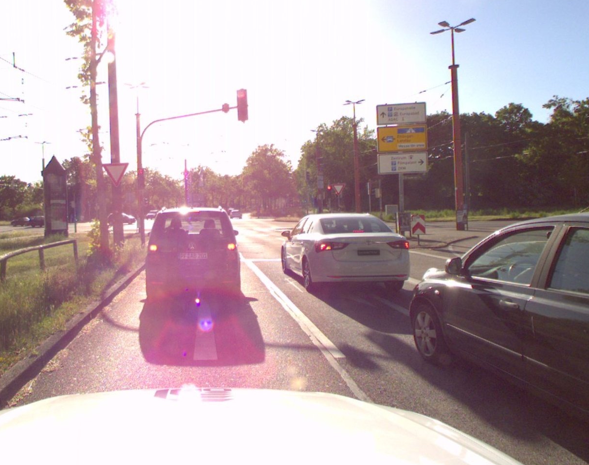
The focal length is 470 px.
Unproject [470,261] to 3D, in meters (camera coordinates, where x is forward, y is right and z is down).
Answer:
(4.67, 1.47, 0.24)

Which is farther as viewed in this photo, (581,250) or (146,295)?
(146,295)

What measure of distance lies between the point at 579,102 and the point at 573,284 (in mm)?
78895

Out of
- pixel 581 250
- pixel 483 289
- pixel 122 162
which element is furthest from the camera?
pixel 122 162

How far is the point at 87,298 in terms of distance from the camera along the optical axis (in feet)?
23.6

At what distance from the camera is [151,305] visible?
305 inches

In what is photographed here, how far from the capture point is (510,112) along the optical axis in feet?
242

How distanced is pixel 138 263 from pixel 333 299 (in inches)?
242

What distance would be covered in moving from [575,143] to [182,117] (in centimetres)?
6674

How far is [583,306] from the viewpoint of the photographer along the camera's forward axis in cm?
337

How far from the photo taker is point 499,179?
235 feet

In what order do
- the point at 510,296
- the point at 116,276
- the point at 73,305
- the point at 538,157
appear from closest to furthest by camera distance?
the point at 510,296 → the point at 73,305 → the point at 116,276 → the point at 538,157

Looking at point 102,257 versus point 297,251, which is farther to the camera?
point 102,257

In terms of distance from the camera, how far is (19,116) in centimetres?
1961

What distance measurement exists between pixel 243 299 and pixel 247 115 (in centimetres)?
1012

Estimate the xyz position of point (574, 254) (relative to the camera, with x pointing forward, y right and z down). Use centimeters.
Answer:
(380, 184, 14)

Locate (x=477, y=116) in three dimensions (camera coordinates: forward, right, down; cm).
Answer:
(6997, 2328, -1553)

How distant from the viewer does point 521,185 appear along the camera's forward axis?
70621 millimetres

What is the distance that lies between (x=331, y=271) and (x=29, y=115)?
17786mm

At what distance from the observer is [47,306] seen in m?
6.35

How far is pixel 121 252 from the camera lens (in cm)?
1319

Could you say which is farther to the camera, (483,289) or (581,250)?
(483,289)

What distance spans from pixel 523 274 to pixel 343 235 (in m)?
4.67
